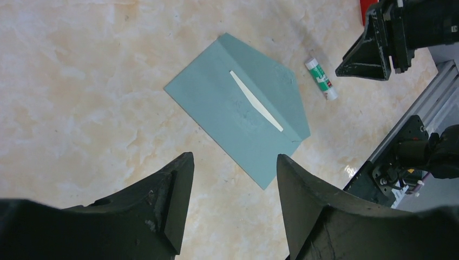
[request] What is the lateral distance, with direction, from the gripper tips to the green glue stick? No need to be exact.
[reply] Best guess: 154 mm right.
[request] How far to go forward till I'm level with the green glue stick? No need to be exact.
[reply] Close to 251 mm.
